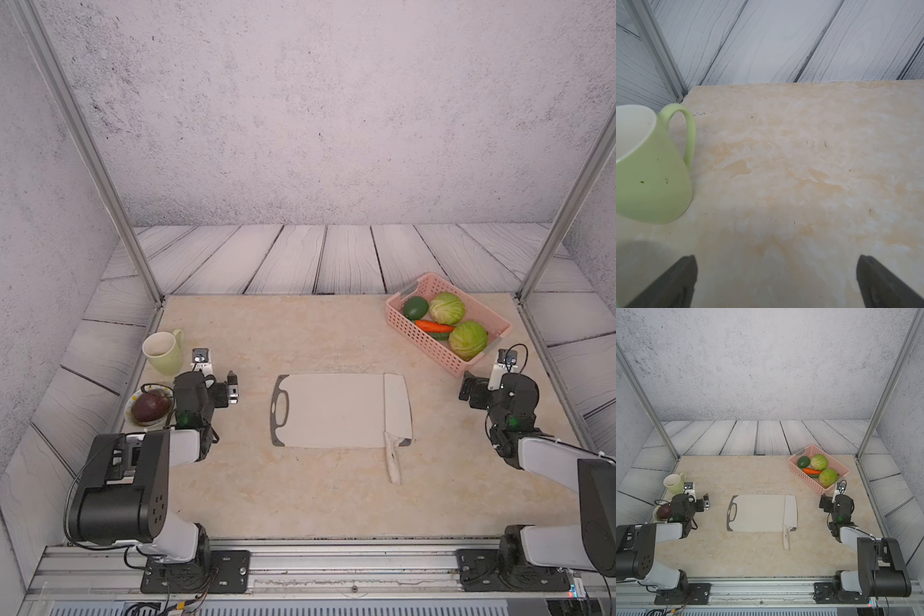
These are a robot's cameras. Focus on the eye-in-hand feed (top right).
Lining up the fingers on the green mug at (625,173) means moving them 100 millimetres to the left and 25 millimetres up.
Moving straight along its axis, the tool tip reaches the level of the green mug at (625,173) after 41 millimetres.
